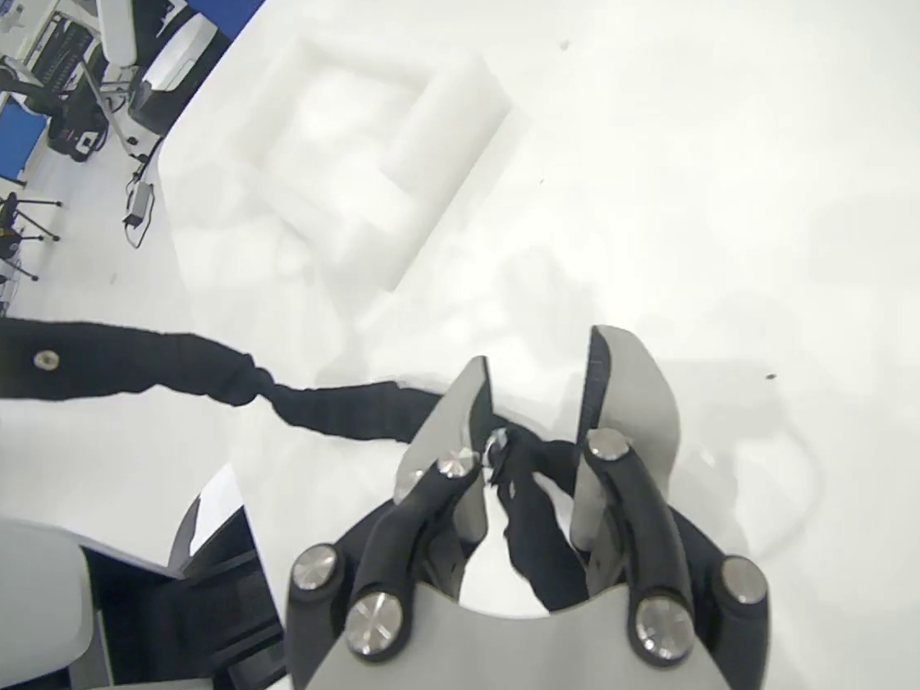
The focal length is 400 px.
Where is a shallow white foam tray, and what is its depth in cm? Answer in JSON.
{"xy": [359, 137], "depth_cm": 32.6}
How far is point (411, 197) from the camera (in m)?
0.25
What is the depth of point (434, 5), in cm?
32.9
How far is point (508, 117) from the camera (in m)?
0.27
